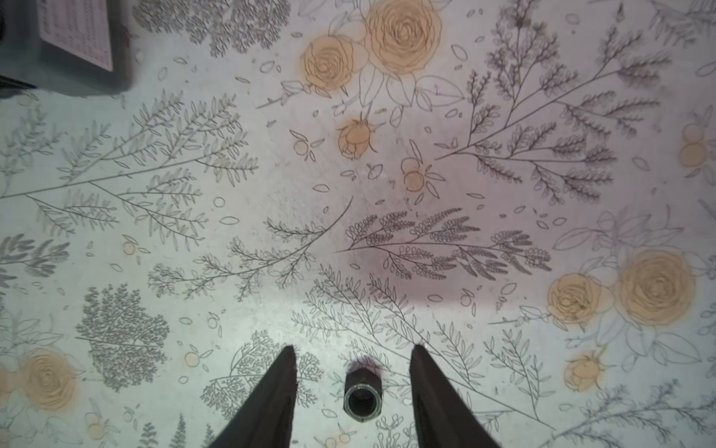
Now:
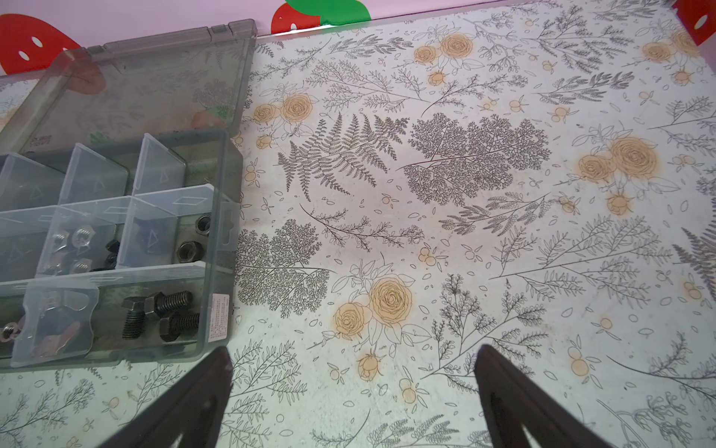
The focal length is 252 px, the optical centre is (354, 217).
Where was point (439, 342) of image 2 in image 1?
[475, 106]
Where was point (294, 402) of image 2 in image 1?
[238, 183]
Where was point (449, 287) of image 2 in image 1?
[511, 14]
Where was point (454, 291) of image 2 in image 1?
[519, 23]
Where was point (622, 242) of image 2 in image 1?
out of view
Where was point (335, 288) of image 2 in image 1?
[304, 8]
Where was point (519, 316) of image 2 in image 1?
[622, 71]
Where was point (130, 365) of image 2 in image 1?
out of view
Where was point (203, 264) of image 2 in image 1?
out of view
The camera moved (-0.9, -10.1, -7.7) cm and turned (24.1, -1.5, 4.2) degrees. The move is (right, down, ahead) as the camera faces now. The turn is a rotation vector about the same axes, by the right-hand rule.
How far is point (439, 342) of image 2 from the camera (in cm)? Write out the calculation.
Same point in image 1: (475, 106)
Lens distortion: small, but non-square pixels can throw off triangulation
Estimated depth ≈ 21.8 cm
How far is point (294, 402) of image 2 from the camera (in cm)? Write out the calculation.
Same point in image 1: (238, 183)
Lens distortion: small, but non-square pixels can throw off triangulation
Estimated depth ≈ 21.4 cm
